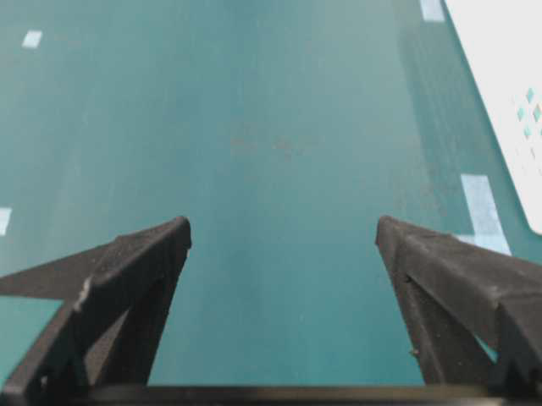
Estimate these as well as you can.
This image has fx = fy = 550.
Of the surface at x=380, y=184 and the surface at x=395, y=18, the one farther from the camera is the surface at x=395, y=18.
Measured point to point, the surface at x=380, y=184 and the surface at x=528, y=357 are 11.0 inches apart.
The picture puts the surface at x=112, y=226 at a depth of 12.5 inches.
